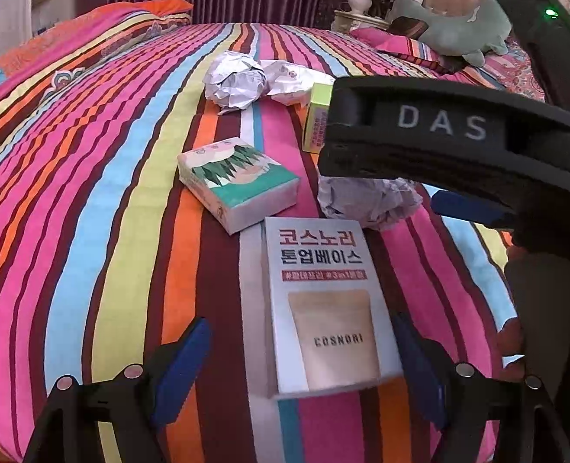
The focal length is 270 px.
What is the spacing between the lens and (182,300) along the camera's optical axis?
0.400 feet

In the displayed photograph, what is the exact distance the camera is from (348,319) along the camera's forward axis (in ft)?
0.307

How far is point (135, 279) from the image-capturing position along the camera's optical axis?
12.5 cm

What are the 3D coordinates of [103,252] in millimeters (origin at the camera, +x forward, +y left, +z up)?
(132, 109, -10)

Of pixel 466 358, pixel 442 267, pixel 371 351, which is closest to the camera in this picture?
pixel 371 351

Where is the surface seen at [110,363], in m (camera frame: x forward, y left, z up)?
(0.095, 0.085, -0.061)

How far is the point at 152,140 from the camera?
0.210 meters

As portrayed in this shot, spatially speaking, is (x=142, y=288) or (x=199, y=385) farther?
(x=142, y=288)

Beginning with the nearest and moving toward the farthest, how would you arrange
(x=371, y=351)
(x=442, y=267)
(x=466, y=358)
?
(x=371, y=351) < (x=466, y=358) < (x=442, y=267)

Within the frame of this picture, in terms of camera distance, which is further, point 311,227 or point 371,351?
point 311,227

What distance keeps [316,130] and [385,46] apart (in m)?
0.883

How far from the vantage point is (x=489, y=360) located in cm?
11.1

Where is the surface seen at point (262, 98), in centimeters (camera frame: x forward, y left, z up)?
(28.3, 2.8, 15.6)

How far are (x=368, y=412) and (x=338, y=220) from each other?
9.3cm

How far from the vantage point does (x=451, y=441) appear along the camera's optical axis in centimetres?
3.9

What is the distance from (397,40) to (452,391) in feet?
3.604

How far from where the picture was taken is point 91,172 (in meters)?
0.178

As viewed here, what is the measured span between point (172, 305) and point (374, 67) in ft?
2.095

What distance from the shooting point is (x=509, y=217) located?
0.385 feet

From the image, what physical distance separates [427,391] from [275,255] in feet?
0.255

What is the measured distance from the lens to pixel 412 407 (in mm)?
97

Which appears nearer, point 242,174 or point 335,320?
point 335,320

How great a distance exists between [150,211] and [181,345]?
0.102m
